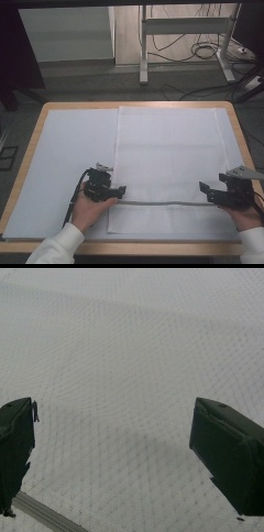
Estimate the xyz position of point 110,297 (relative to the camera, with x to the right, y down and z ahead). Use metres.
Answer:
(-0.027, -0.127, 0.295)

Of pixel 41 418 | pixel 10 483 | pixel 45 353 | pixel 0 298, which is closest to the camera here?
pixel 10 483

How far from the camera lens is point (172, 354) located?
0.783 ft

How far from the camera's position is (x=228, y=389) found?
21.5cm

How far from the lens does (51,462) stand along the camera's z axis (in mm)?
170

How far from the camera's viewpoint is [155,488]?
0.165 meters

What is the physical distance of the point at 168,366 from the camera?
229 mm

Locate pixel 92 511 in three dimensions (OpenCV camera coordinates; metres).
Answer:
(-0.025, 0.072, 0.153)

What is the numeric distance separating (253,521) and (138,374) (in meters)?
0.135

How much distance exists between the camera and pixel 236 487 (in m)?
0.079

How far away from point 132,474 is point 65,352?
0.461 ft

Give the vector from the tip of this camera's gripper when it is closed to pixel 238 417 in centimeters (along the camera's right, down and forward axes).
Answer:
(4.6, -0.1, -2.4)

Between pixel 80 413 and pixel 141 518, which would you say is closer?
pixel 141 518

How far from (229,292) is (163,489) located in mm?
243

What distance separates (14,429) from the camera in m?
0.073

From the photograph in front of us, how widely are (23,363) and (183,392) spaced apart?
0.156m

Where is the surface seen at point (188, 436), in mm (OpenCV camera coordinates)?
(41, 28, 188)

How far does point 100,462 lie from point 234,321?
20.3 centimetres

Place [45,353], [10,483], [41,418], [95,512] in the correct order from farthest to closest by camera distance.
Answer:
[45,353] > [41,418] > [95,512] > [10,483]

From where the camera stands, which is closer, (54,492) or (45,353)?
(54,492)

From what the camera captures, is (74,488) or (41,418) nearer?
(74,488)

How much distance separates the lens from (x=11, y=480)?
0.231 ft

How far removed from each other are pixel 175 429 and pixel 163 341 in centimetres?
10.0

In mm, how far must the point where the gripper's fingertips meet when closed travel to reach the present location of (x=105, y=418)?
83

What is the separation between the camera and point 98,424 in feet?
0.624

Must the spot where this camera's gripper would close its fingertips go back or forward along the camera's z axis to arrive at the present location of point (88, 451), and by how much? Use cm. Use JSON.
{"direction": "forward", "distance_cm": 6.4}

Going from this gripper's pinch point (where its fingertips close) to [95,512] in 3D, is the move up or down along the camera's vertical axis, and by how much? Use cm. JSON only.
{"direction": "down", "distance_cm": 6.7}
